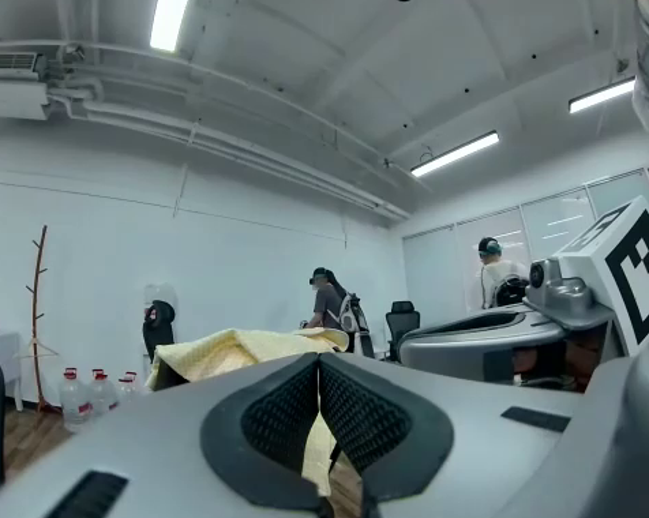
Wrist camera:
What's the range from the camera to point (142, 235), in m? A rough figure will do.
About 1.57m.
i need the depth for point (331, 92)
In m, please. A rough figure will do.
Somewhere near 2.08m.
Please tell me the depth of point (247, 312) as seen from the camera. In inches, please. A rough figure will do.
83in or so.
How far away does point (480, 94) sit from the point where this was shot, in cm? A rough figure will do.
The depth is 192cm.
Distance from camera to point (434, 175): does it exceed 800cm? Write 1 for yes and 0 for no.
0
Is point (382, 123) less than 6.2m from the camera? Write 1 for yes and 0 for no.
1
